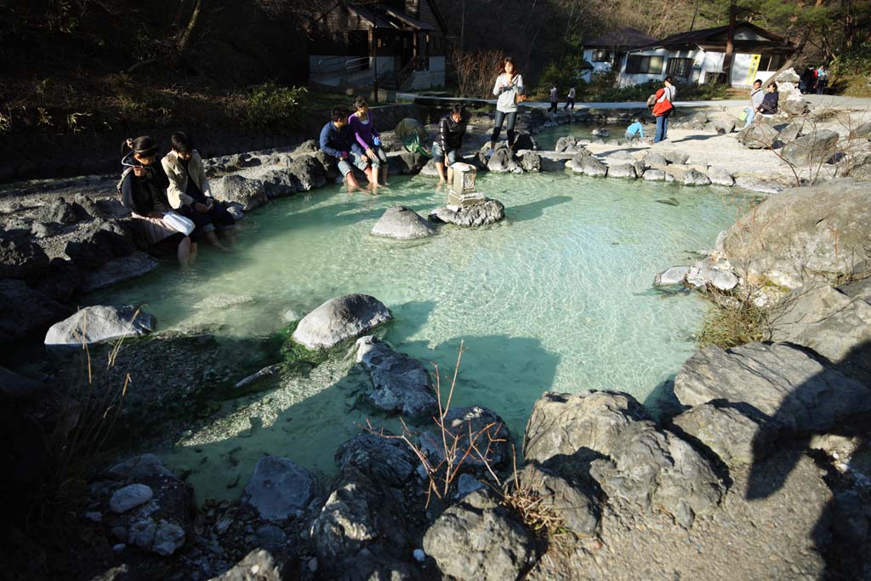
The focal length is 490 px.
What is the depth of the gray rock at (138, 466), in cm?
291.0
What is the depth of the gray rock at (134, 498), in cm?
262.3
